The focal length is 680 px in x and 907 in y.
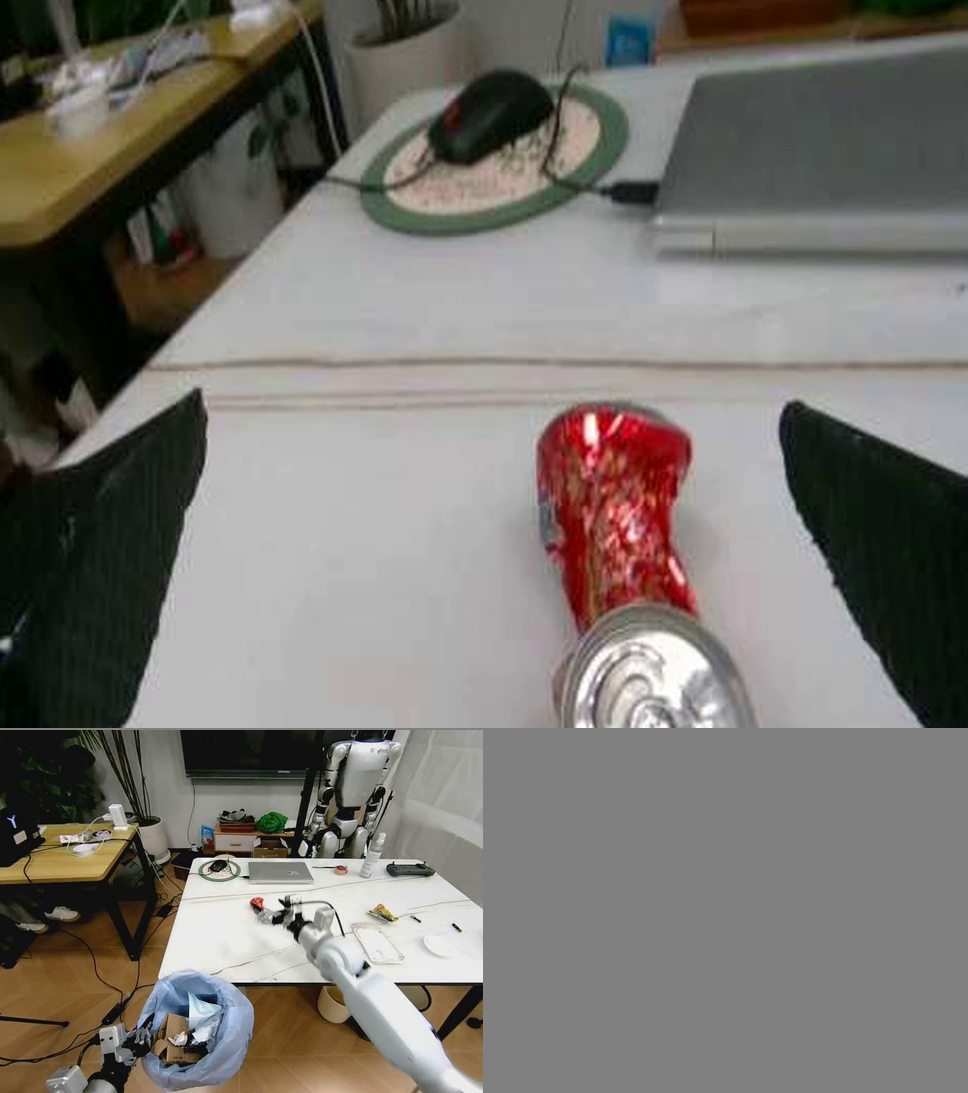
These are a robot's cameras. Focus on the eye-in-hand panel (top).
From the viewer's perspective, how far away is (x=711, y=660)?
0.189 m

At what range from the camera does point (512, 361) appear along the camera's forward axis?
36.4cm

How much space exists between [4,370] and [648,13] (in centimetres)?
200.1

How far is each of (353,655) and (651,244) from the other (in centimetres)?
26.0

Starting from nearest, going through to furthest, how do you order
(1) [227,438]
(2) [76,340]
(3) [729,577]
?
(3) [729,577] < (1) [227,438] < (2) [76,340]

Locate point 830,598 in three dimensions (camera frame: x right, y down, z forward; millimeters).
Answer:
(119, 61, 240)

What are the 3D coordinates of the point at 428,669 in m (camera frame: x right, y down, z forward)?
(-0.021, 0.085, 0.246)

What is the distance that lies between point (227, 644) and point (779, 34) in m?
1.918

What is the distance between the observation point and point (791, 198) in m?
0.385

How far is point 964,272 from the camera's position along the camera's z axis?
345mm

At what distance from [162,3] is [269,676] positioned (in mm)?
2244

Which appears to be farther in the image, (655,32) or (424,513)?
(655,32)

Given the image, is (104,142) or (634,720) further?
(104,142)

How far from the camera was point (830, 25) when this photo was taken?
178.5cm

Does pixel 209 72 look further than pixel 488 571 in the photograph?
Yes

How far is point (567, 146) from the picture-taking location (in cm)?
53.3

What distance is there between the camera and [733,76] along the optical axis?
20.58 inches

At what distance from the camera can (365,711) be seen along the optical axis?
0.239 metres

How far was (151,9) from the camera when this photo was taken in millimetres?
2058

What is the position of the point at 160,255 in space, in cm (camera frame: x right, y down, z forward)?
(-127.3, -32.4, 257.4)

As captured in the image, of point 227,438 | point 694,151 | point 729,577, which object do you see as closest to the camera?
point 729,577

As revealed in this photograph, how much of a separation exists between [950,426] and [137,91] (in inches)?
48.33

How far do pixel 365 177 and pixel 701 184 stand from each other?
281 millimetres
